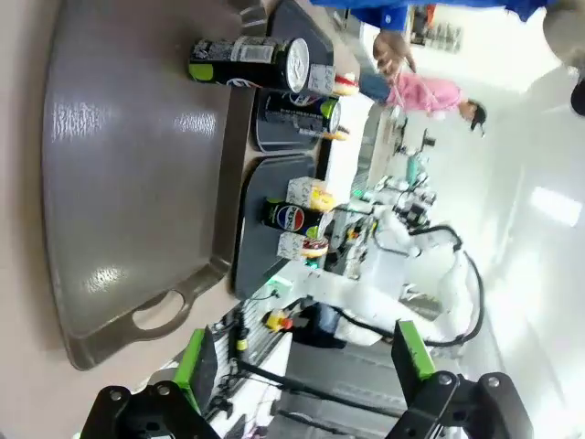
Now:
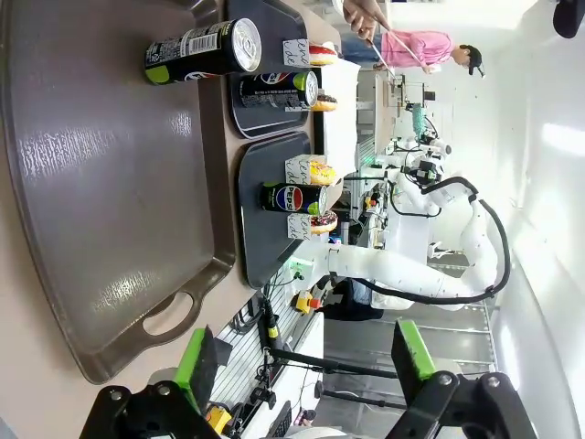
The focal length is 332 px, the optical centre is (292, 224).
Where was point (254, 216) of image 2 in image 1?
[253, 228]
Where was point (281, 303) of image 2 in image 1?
[253, 317]
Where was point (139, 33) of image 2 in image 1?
[189, 25]
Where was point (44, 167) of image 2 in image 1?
[72, 137]
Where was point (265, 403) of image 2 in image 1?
[223, 413]
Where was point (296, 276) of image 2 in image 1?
[273, 294]
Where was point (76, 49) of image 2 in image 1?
[129, 26]
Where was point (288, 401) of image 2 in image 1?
[244, 415]
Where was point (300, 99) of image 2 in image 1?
[323, 125]
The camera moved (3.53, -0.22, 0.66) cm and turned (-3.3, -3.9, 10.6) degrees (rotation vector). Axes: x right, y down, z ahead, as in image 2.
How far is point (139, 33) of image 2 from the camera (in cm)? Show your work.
Same point in image 1: (189, 25)
Lens distortion: too large to triangulate
Estimated depth ≈ 28.4 cm
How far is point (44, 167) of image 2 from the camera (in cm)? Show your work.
Same point in image 1: (72, 137)
Lens distortion: too large to triangulate
Estimated depth ≈ 21.4 cm
